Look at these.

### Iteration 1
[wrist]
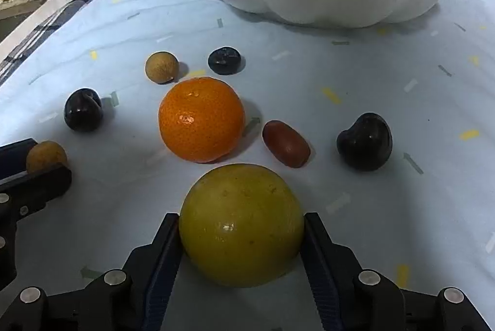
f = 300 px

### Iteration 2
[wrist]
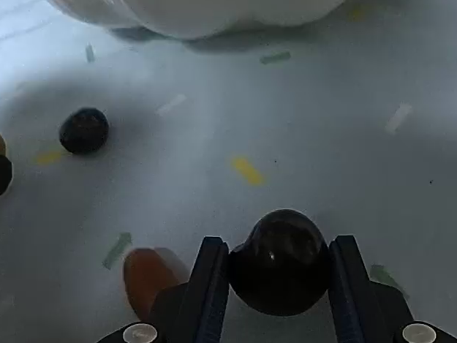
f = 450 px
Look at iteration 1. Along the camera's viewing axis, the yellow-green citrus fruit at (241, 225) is 3.7 inches out.
